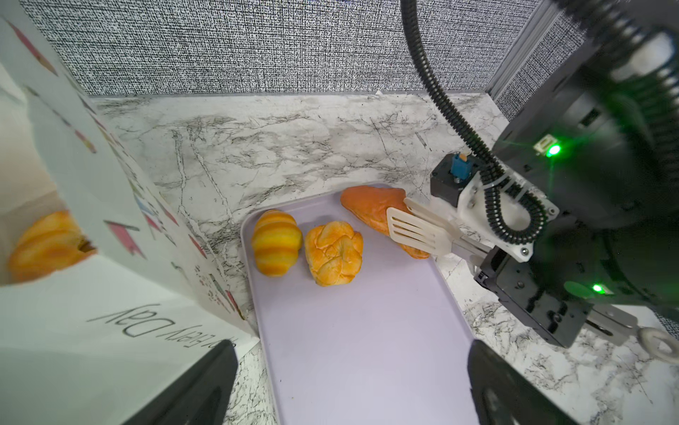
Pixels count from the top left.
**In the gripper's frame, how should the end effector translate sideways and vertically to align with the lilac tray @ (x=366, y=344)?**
right: 2.4 cm, then down: 19.0 cm

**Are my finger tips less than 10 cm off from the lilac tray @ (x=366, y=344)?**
no

